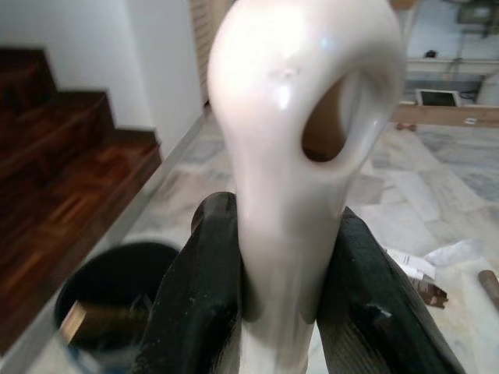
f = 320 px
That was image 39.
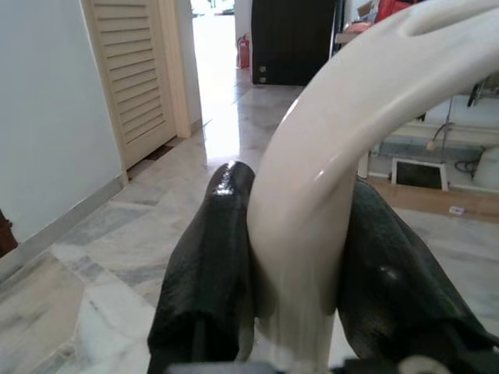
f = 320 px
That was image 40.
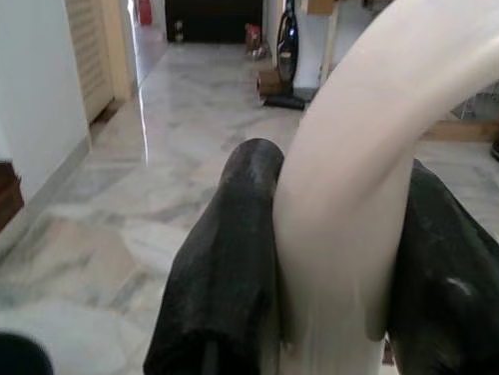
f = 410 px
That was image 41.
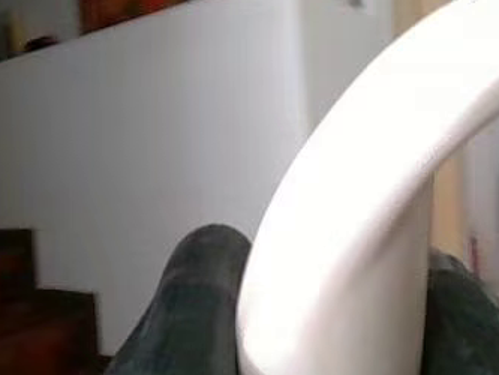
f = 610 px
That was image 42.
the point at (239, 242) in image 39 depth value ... 0.068 m
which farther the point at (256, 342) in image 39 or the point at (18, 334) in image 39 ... the point at (18, 334) in image 39
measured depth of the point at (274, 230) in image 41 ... 0.064 m
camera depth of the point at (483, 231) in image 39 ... 1.103 m
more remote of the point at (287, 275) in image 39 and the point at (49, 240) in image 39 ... the point at (49, 240) in image 39
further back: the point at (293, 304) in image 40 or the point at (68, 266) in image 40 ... the point at (68, 266) in image 40
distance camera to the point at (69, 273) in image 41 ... 1.147 m
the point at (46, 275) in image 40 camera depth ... 1.057 m
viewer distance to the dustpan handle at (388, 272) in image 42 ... 0.058 m
